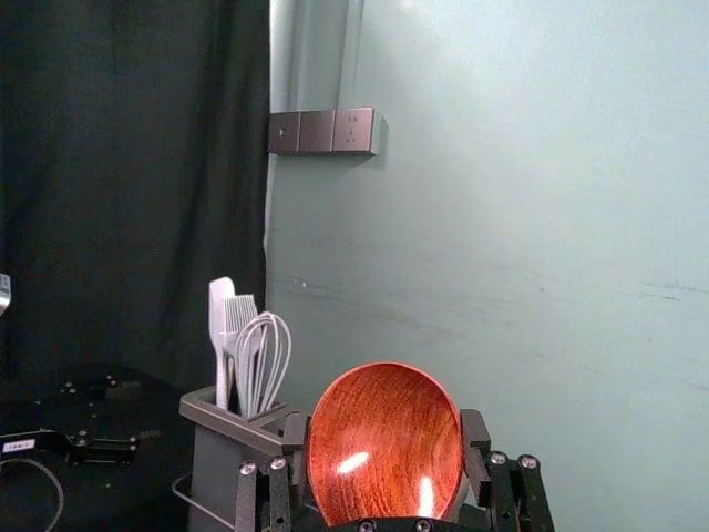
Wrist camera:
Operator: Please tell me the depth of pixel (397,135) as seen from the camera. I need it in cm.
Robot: ~86.9 cm
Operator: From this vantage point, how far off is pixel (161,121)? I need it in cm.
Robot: ~84.6 cm
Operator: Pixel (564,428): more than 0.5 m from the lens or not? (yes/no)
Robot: yes
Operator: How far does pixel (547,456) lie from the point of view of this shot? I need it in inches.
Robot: ~29.6 in
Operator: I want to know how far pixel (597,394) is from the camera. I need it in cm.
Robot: ~71.2 cm
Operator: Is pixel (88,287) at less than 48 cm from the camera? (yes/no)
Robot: no
